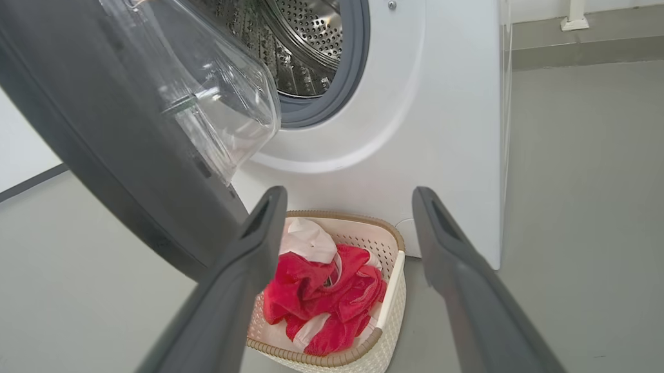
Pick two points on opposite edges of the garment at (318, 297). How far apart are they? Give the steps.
True size: about 17.3 cm
Edges: (293, 340), (350, 246)
Size in pixels = sqrt((350 - 293)^2 + (340 - 246)^2) = 110 px
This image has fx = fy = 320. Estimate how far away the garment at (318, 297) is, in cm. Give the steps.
Distance = focal length * true size / size in pixels = 320 * 17.3 / 110 = 50.3 cm
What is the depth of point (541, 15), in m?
1.07
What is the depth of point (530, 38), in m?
1.03
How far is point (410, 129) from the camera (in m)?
0.40
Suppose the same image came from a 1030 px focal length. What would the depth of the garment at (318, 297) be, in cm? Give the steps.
Distance = focal length * true size / size in pixels = 1030 * 17.3 / 110 = 162.0 cm
